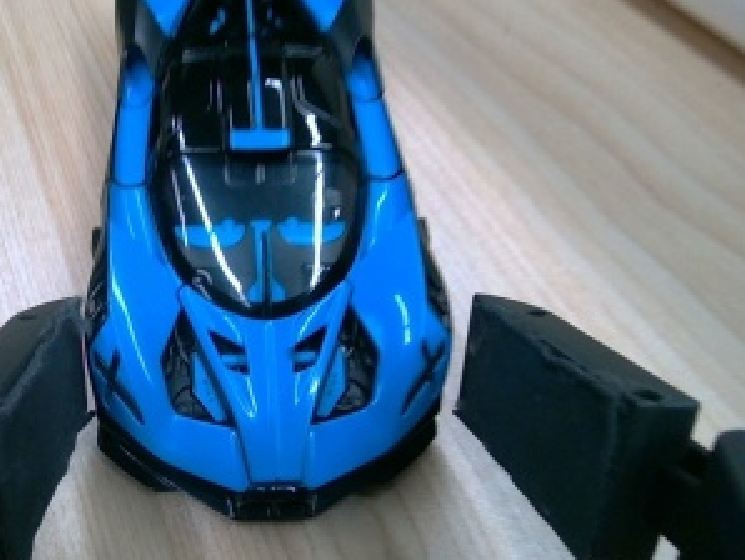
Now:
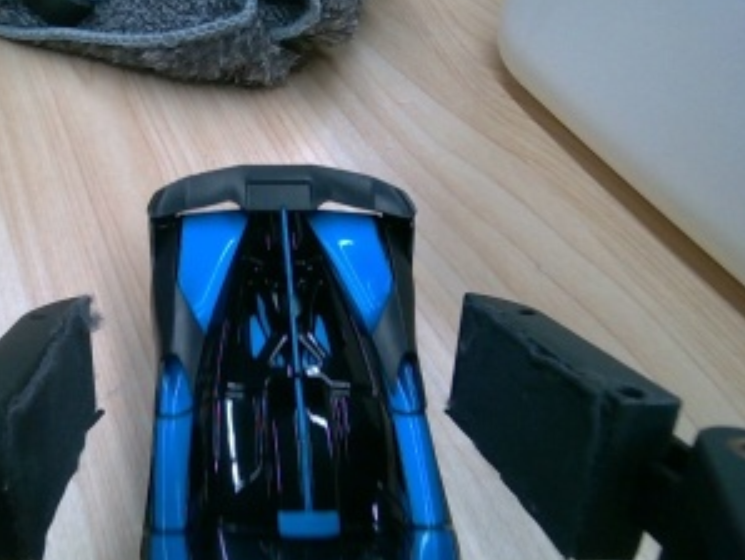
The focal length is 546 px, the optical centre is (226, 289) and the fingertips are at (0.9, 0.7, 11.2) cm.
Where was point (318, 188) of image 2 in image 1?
out of view
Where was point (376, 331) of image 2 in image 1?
[331, 33]
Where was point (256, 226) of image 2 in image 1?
out of view
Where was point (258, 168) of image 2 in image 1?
out of view
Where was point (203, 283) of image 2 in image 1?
[167, 2]
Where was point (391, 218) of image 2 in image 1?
out of view
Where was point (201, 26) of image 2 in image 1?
out of view
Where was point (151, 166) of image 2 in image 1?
out of view
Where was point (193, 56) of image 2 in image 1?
out of view
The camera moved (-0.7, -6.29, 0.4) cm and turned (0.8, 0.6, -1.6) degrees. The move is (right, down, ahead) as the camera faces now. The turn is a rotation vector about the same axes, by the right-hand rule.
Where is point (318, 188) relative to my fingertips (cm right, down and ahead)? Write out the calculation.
In image 1: out of view, so can't triangulate
Depth by eye: about 13.9 cm
Right of the camera = (x - centre x) * depth / focal length = (318 - 226) * 13.9 / 546 = 2.3 cm
Down from the camera = (y - centre y) * depth / focal length = (188 - 289) * 13.9 / 546 = -2.6 cm
Offset = (right, down, depth) - fingertips = (2.3, -2.6, 13.9) - (0.9, 0.7, 11.2) = (1.4, -3.3, 2.7) cm
Between the fingers? no
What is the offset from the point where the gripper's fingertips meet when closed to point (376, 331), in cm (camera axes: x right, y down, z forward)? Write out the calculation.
In image 1: (331, 33)
Lens distortion: small
Corrected for the turn = (331, 33) rotated by (-0.8, -0.6, 1.6) degrees = (331, 46)
Shift in y = 46 - 331 = -285 px
Pixels from centre = 46 - 289 = -243 px
Depth = (focal length * move down - pixels from centre * move ahead) / shift = (546 * (-6.29) - (-243) * 0.4) / (-285) = (-3434.34 - (-97.2)) / (-285) = -3337.14 / (-285) = 11.7 cm
Right of the camera = (x - centre x) * depth / focal length = (376 - 226) * 11.7 / 546 = 3.2 cm
Down from the camera = (y - centre y) * depth / focal length = (331 - 289) * 11.7 / 546 = 0.9 cm
Offset = (right, down, depth) - fingertips = (3.2, 0.9, 11.7) - (0.9, 0.7, 11.2) = (2.3, 0.2, 0.5) cm
Between the fingers? maybe
